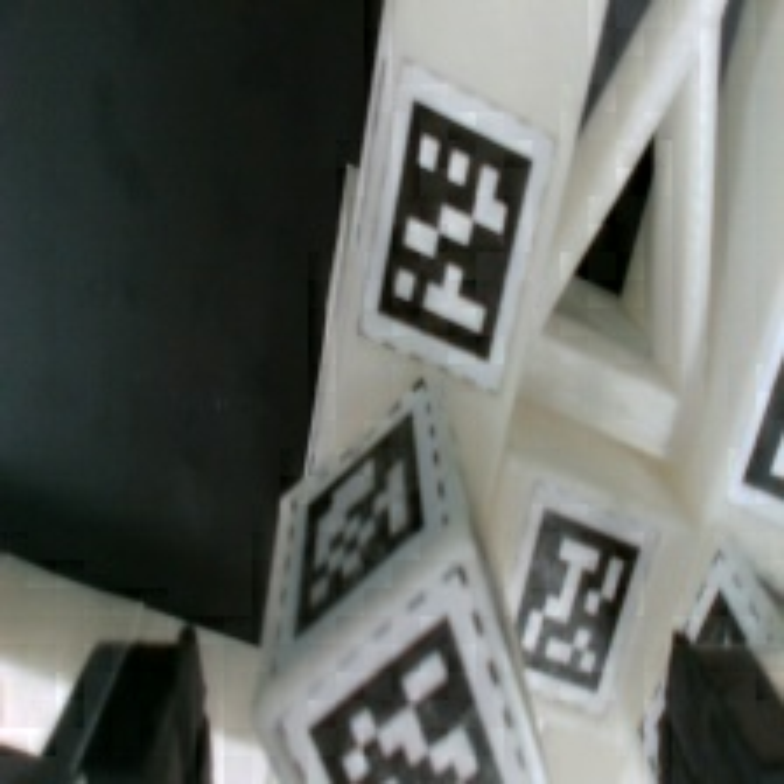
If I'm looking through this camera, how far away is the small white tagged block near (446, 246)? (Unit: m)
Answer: 0.088 m
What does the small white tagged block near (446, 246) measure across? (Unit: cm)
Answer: 2.6 cm
